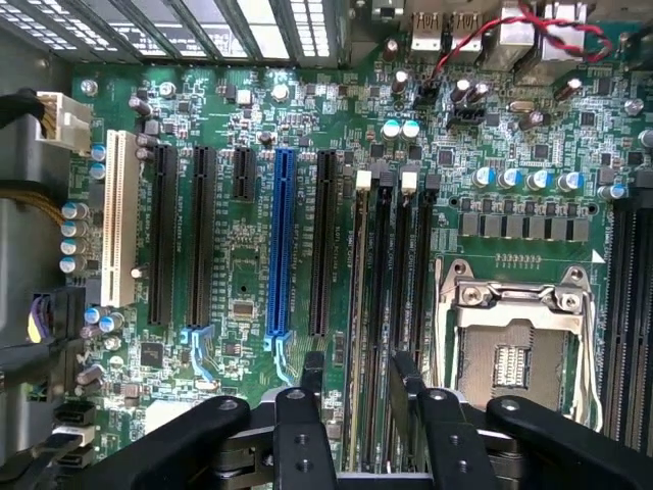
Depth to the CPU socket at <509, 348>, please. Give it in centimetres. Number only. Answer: 19.4
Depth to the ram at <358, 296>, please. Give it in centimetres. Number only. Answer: 19.8
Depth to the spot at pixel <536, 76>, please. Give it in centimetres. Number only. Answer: 18.2
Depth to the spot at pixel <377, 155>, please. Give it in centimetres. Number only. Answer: 19.8
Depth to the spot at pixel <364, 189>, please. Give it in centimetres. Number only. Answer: 18.5
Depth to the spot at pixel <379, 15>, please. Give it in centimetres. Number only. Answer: 17.3
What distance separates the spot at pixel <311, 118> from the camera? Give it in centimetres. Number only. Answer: 20.0
